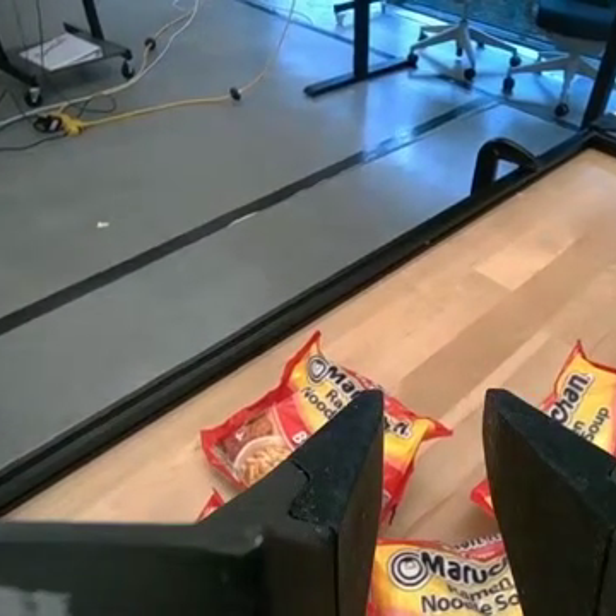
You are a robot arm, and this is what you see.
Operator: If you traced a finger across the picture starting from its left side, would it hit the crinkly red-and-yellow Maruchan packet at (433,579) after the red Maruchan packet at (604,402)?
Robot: No
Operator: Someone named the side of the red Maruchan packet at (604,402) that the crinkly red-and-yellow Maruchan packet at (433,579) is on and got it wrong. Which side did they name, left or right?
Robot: Right
